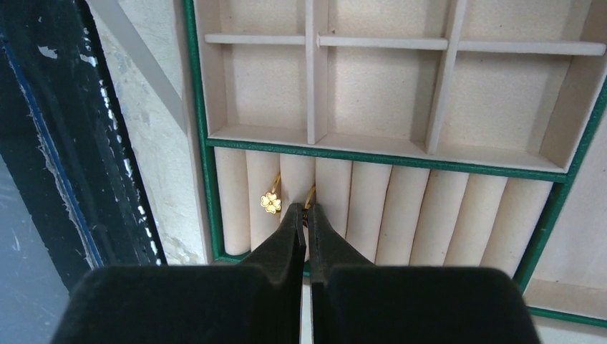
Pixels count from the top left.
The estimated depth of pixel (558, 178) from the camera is eleven centimetres.
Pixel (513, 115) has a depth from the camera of twelve centimetres.
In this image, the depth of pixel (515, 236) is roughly thirteen centimetres.
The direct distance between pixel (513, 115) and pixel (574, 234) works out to seven centimetres.
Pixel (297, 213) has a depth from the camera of thirteen centimetres.
